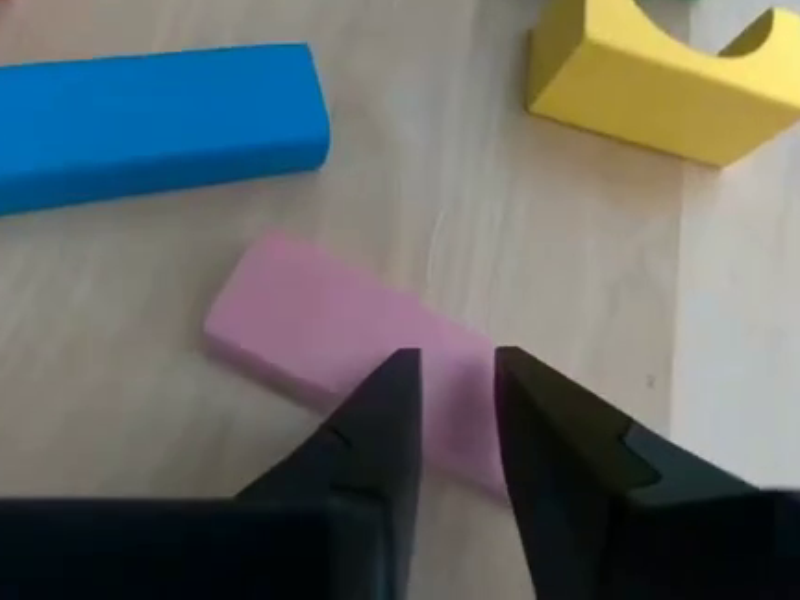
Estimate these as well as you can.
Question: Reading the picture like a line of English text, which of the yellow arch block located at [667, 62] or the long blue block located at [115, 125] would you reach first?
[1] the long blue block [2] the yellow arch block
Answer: [1]

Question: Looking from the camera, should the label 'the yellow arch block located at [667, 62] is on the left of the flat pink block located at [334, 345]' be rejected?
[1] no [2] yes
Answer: [2]

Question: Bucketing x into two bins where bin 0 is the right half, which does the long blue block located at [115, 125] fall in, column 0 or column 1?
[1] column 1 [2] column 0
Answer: [1]

